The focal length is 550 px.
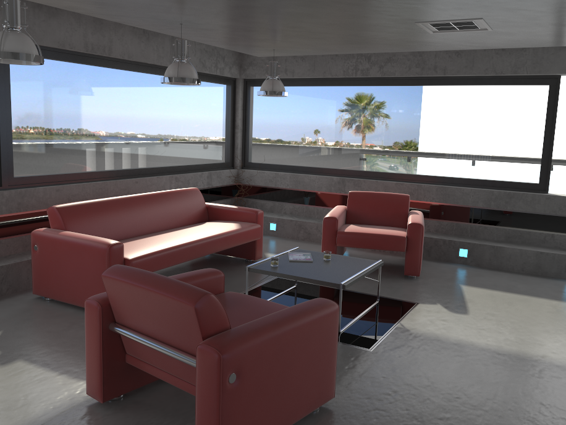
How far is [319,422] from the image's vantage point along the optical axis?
3.22 metres

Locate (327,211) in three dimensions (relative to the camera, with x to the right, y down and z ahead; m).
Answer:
(0.69, -0.02, 8.51)

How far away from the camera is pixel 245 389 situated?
2.71 meters

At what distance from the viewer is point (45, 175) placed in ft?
19.7

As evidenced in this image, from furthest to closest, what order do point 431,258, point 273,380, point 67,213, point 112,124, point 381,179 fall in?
point 381,179, point 431,258, point 112,124, point 67,213, point 273,380

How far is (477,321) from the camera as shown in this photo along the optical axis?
16.5ft

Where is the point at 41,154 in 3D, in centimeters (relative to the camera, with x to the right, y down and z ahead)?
(-266, -64, 600)

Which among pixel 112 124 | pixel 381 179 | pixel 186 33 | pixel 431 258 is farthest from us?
pixel 381 179

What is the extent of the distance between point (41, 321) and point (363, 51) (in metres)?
4.63

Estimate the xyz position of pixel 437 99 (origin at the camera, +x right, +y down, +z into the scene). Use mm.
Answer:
(2161, -1577, 7696)

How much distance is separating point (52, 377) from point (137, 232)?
2470mm

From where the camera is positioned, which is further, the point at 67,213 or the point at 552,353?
the point at 67,213

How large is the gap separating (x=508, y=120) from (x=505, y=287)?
239cm

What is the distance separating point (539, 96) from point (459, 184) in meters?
1.49

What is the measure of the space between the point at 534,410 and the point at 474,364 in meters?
0.68

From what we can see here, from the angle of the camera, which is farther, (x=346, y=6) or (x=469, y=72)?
(x=469, y=72)

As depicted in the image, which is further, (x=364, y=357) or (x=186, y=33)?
(x=186, y=33)

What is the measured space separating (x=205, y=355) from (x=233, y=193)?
6.65 metres

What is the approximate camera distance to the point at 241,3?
13.9 feet

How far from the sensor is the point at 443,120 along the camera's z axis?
7.69 metres

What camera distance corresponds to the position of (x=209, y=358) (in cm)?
260

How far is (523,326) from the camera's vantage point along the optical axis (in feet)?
16.3

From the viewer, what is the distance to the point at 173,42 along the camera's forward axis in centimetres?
746
